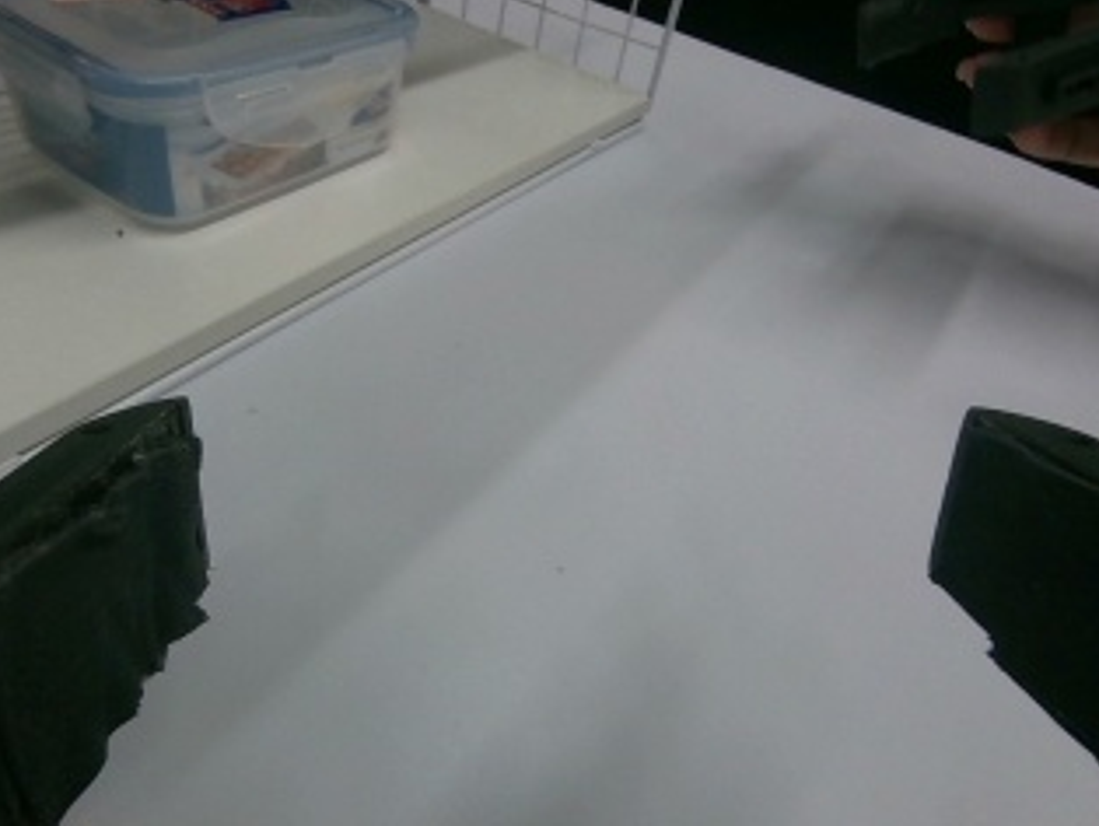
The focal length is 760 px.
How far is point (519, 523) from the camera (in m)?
0.196
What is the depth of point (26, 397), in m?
0.184
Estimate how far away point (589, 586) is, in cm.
18.5
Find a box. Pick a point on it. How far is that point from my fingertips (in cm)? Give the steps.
Where the fingertips would meet: pixel (562, 456), depth ≈ 11.4 cm
Box: pixel (201, 92), depth ≈ 21.3 cm
Forward = object depth − fingertip depth = 21.3 − 11.4 = 9.9 cm
Right of the fingertips ≈ -9.3 cm
Down from the fingertips ≈ -9.6 cm
Total distance = √(forward² + right² + down²) = √(9.9² + (-9.3)² + (-9.6)²) = 16.6 cm
